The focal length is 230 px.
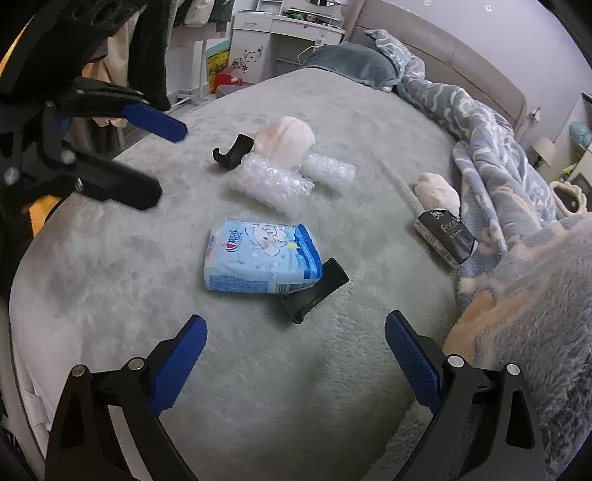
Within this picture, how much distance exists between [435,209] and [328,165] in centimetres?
14.1

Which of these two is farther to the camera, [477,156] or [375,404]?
[477,156]

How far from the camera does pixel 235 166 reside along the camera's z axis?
225 millimetres

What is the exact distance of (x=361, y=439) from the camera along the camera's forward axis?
102 mm

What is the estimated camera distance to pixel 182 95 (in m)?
1.189

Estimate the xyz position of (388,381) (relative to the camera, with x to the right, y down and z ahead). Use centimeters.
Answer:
(6.4, 9.7, 13.1)

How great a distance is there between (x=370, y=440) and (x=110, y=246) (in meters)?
0.233

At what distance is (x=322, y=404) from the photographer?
115mm

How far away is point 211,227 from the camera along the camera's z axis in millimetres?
177

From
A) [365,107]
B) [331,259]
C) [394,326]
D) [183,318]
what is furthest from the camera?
[365,107]

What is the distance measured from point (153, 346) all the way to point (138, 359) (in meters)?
0.054

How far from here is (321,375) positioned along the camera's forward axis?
127mm

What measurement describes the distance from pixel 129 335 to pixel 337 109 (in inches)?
19.70

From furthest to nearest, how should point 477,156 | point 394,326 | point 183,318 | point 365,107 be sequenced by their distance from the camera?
point 365,107
point 477,156
point 183,318
point 394,326

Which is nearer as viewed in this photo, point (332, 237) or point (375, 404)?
point (375, 404)

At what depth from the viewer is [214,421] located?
9.4 centimetres

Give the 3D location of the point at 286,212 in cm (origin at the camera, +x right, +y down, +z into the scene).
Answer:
(-0.8, -2.3, 19.2)

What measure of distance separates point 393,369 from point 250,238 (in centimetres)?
13.7

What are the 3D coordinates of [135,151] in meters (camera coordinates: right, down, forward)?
(-0.196, -0.111, 0.221)

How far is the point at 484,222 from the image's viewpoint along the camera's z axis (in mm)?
233

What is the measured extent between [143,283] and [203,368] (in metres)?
0.071

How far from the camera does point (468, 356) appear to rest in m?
0.083

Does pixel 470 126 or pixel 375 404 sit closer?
pixel 375 404
